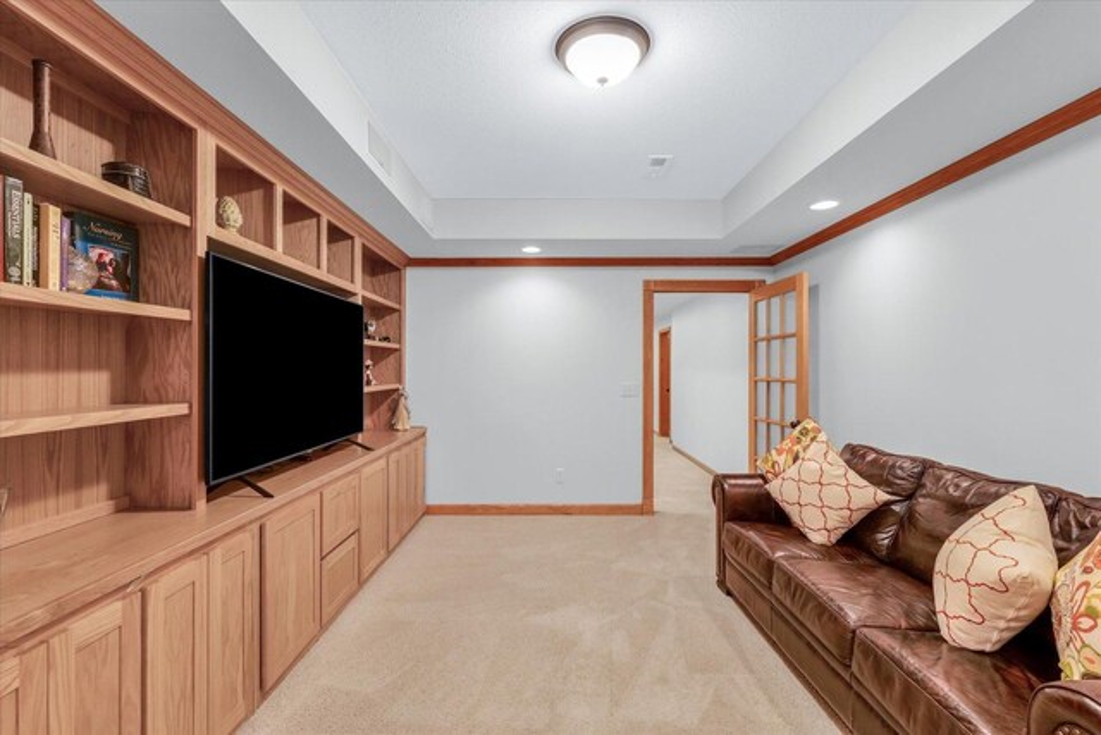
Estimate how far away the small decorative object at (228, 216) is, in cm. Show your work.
Endpoints: (230, 196), (230, 231)
Actual size ≈ 14.8 cm
Size in the image = 231 − 196 = 35 px
Focal length ≈ 490 px
Distance from the camera = focal length × actual size / size in the image = 490 × 14.8 / 35 = 207.2 cm
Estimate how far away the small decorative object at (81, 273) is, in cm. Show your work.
Endpoints: (79, 250), (79, 293)
Actual size ≈ 13.2 cm
Size in the image = 293 − 250 = 43 px
Distance from the camera = focal length × actual size / size in the image = 490 × 13.2 / 43 = 150.4 cm
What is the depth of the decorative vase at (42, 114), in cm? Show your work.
Endpoints: (38, 58), (42, 155)
Actual size ≈ 26.4 cm
Size in the image = √((42 − 38)² + (155 − 58)²) = 97 px
Distance from the camera = focal length × actual size / size in the image = 490 × 26.4 / 97 = 133.4 cm
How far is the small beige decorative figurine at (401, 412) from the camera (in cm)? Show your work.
Endpoints: (399, 390), (402, 432)
Actual size ≈ 36.2 cm
Size in the image = √((402 − 399)² + (432 − 390)²) = 42 px
Distance from the camera = focal length × actual size / size in the image = 490 × 36.2 / 42 = 422.3 cm
